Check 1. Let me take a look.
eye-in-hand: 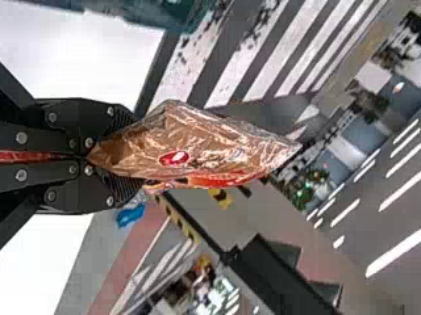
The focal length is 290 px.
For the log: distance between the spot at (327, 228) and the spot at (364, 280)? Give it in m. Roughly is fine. 6.2
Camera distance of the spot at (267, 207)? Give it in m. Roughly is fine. 3.0
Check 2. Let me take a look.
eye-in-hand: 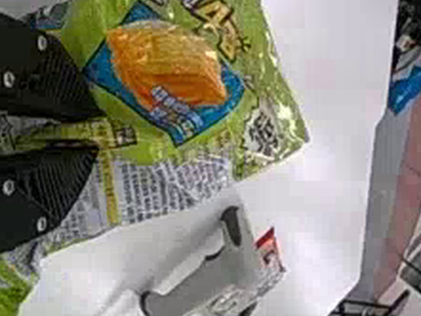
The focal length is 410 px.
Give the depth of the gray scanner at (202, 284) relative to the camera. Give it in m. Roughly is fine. 0.5
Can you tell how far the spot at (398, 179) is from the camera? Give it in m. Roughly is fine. 4.1
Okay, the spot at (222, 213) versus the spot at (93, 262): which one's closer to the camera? spot at (93, 262)
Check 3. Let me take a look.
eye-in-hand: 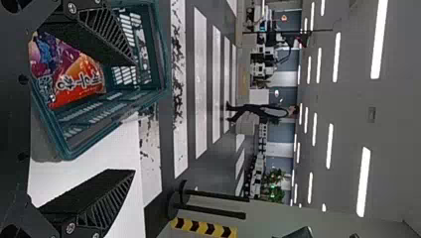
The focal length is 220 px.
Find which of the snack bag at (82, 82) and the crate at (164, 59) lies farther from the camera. crate
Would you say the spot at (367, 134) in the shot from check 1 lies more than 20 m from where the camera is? no
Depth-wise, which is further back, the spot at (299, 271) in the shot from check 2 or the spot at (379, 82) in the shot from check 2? spot at (299, 271) in the shot from check 2
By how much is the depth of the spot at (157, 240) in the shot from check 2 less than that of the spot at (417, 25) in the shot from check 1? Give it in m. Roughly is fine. 6.4
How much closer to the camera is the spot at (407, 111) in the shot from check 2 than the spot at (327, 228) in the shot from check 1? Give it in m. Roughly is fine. 5.4
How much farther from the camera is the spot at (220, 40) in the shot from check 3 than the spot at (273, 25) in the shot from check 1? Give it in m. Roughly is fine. 2.0
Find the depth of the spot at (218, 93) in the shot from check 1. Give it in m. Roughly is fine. 2.7
